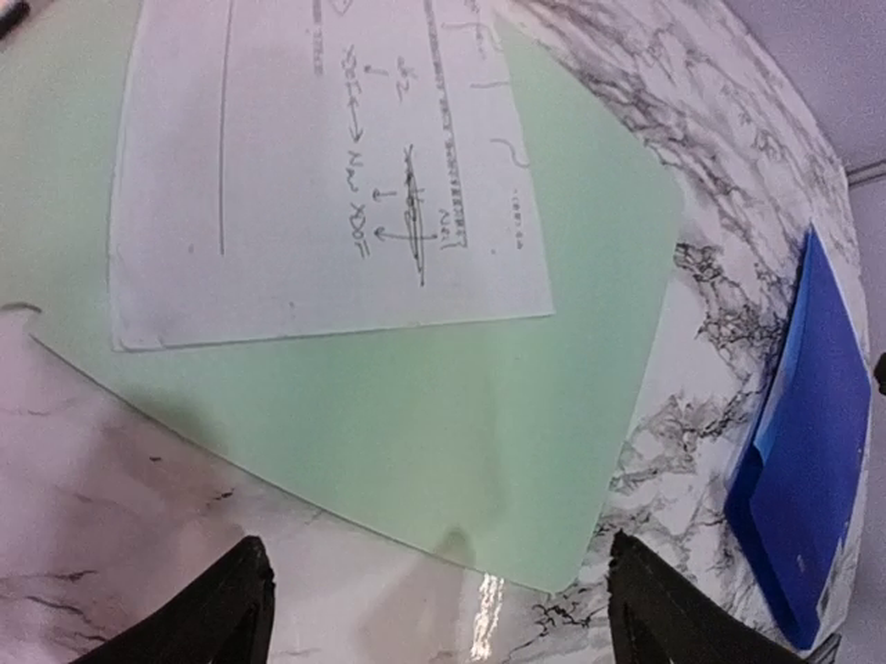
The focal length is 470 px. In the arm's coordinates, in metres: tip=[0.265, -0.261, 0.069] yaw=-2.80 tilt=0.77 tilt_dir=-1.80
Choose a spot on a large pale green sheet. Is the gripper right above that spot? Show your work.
Large pale green sheet: pixel (465, 441)
Where the gripper would land: (368, 524)
Gap right in the image: about 0.034 m
Gap up in the image: about 0.025 m
Image right, in the arm's axes = (cos(yaw), sin(yaw)) = (cos(-2.80), sin(-2.80)) = (-0.942, -0.335)
Image up, in the arm's axes = (-sin(yaw), cos(yaw)) = (0.335, -0.942)
Move = gap right * image right + gap up * image up = 0.034 * (-0.942, -0.335) + 0.025 * (0.335, -0.942) = (-0.024, -0.035) m
New position = tip + move = (0.265, -0.261) + (-0.024, -0.035) = (0.241, -0.296) m
Length of the move = sqrt((-0.024)^2 + (-0.035)^2) = 0.042 m
Lined up (within 0.02 m)? 0.042 >= 0.02, so no
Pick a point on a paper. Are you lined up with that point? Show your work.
Paper: pixel (324, 179)
Where the gripper would land: (368, 524)
Gap right in the image: about -0.019 m
Gap up in the image: about 0.108 m
Image right, in the arm's axes = (cos(yaw), sin(yaw)) = (cos(-2.80), sin(-2.80)) = (-0.942, -0.335)
Image up, in the arm's axes = (-sin(yaw), cos(yaw)) = (0.335, -0.942)
Move = gap right * image right + gap up * image up = -0.019 * (-0.942, -0.335) + 0.108 * (0.335, -0.942) = (0.054, -0.095) m
New position = tip + move = (0.265, -0.261) + (0.054, -0.095) = (0.319, -0.356) m
Length of the move = sqrt(0.054^2 + (-0.095)^2) = 0.109 m
Lined up (within 0.02 m)? 0.109 >= 0.02, so no
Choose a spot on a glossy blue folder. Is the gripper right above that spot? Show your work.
Glossy blue folder: pixel (792, 494)
Where the gripper would land: (368, 524)
Gap right in the image: about 0.272 m
Gap up in the image: about -0.028 m, ignoring height (the point only appears above the landing spot because of the viewpoint)
Image right, in the arm's axes = (cos(yaw), sin(yaw)) = (cos(-2.80), sin(-2.80)) = (-0.942, -0.335)
Image up, in the arm's axes = (-sin(yaw), cos(yaw)) = (0.335, -0.942)
Move = gap right * image right + gap up * image up = 0.272 * (-0.942, -0.335) + (-0.028) * (0.335, -0.942) = (-0.266, -0.065) m
New position = tip + move = (0.265, -0.261) + (-0.266, -0.065) = (-0.001, -0.326) m
Length of the move = sqrt((-0.266)^2 + (-0.065)^2) = 0.274 m
Lined up (within 0.02 m)? 0.274 >= 0.02, so no
